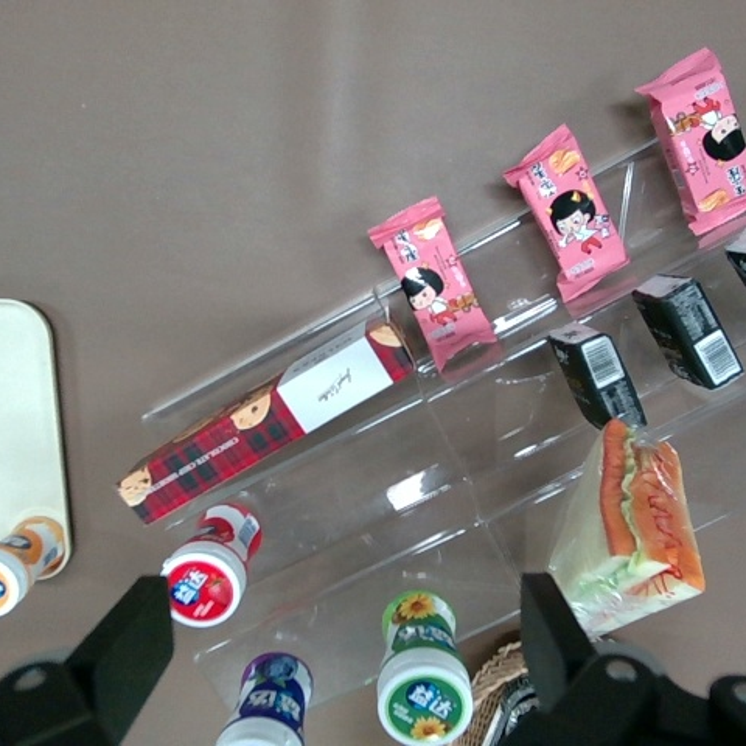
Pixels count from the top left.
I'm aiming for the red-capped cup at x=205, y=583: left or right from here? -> left
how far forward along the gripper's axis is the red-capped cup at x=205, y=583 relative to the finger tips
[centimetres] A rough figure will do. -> about 22 centimetres
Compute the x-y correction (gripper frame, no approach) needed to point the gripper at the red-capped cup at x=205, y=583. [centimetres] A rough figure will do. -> left 11 centimetres / down 11 centimetres
